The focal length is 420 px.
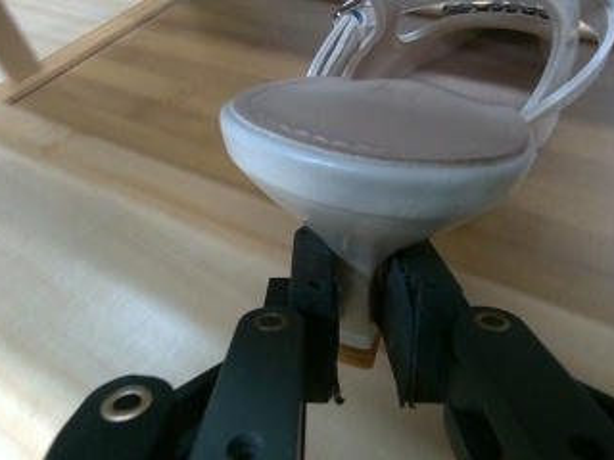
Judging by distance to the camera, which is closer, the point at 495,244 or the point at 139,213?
the point at 495,244

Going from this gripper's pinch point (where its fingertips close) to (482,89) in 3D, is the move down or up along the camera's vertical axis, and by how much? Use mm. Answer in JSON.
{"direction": "up", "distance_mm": 81}

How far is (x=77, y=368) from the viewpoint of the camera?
5.61 inches

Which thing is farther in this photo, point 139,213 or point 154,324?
point 139,213

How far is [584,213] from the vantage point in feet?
0.523

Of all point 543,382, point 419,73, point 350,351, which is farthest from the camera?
point 419,73

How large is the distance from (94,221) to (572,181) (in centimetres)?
20.7

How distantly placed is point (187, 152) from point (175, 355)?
0.103m

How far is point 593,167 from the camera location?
0.175m

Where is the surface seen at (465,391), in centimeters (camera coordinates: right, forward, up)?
(2.6, 6.7, -2.6)

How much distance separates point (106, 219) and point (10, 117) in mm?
103

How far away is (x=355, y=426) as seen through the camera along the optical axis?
0.402 feet

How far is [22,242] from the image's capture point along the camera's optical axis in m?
0.183

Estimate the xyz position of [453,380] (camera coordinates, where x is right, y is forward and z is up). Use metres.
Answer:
(0.025, 0.071, -0.026)

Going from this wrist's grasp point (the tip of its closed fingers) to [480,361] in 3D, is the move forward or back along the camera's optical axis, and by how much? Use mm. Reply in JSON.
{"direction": "back", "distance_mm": 52}

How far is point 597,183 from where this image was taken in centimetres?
16.9

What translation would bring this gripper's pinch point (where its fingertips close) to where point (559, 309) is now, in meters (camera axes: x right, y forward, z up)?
(0.071, 0.022, -0.020)

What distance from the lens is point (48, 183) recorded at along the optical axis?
0.677ft

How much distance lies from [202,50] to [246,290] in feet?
0.618

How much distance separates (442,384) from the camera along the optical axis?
0.245 feet

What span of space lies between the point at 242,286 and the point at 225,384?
10.2 centimetres

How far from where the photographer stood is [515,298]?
0.456 feet

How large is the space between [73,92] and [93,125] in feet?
0.138

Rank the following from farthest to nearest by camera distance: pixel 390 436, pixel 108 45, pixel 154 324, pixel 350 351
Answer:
pixel 108 45
pixel 154 324
pixel 390 436
pixel 350 351

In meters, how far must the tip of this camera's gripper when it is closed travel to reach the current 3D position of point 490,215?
0.081

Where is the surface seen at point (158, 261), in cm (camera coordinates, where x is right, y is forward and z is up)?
(-5.9, 16.9, -1.3)
